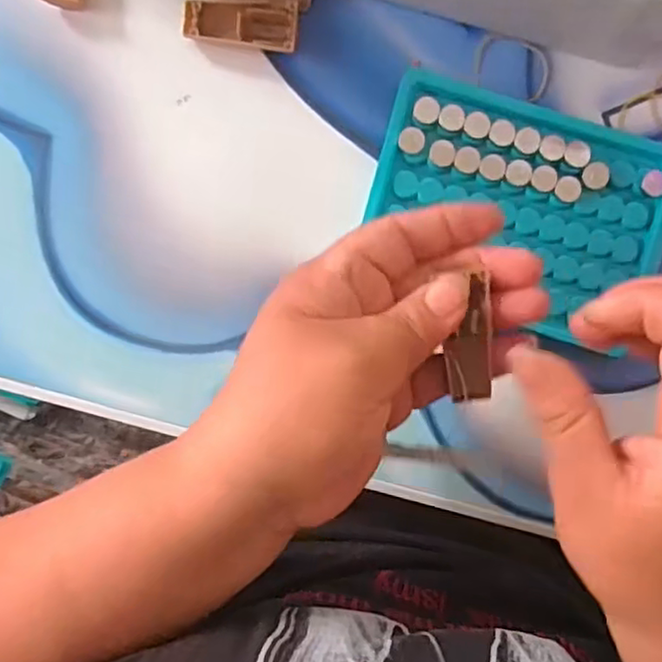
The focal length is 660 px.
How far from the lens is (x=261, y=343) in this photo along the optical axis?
221 millimetres

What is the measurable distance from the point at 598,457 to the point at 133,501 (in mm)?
152

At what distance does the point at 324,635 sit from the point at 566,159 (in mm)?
224

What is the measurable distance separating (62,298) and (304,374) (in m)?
0.160

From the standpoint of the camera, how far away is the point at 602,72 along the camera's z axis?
1.022 feet

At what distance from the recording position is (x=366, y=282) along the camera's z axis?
0.237 metres

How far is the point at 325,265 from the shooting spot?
229mm

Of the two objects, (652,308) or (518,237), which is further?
(518,237)

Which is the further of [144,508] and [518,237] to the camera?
[518,237]

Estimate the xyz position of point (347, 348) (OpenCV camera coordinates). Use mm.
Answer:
(6, 6, 212)

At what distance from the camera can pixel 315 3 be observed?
312 millimetres

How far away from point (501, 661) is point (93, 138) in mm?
282

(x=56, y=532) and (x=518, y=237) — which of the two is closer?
(x=56, y=532)

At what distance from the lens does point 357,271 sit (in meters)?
0.235

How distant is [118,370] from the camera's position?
1.039 ft

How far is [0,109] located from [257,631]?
25.5 centimetres

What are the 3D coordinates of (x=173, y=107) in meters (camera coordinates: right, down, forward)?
(-0.071, -0.100, 0.314)

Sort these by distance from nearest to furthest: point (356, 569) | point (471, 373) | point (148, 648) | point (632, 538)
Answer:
1. point (632, 538)
2. point (148, 648)
3. point (471, 373)
4. point (356, 569)

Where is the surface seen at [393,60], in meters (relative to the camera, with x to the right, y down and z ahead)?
(0.030, -0.122, 0.315)

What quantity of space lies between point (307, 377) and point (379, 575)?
11.9 cm

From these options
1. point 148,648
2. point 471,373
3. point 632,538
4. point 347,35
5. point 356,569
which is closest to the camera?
point 632,538

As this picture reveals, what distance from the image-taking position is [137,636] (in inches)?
8.44

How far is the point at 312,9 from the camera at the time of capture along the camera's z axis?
31.3 centimetres
